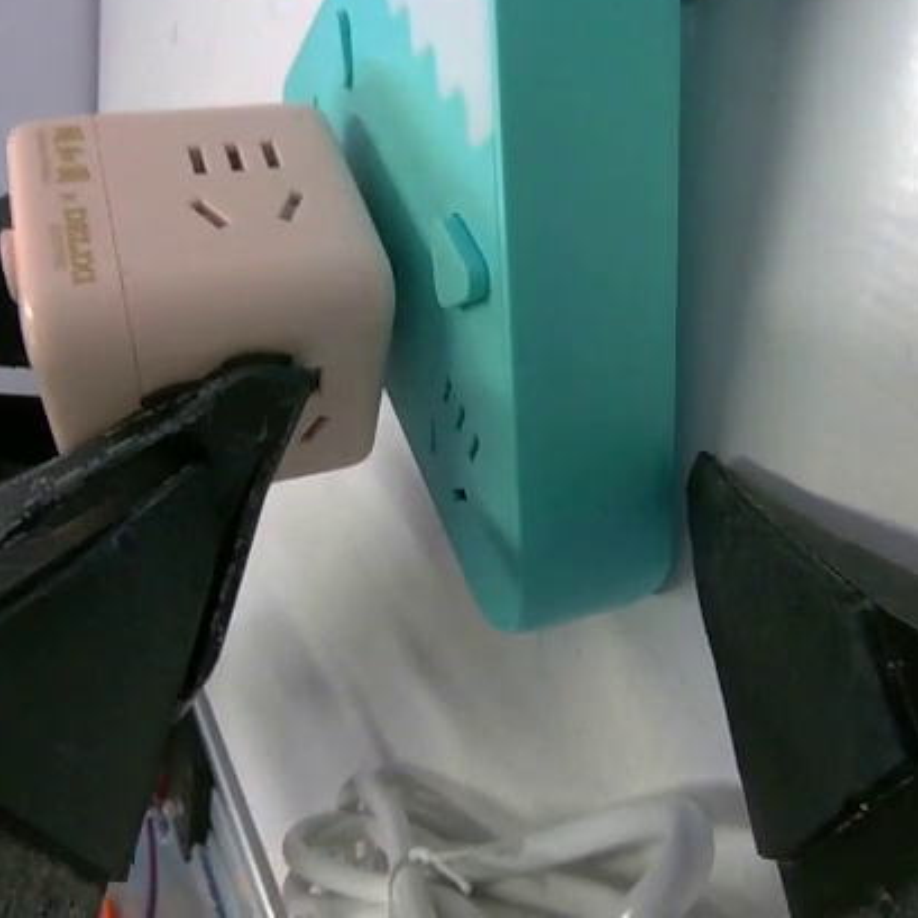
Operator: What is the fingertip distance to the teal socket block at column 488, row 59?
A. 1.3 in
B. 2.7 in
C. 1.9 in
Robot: B.
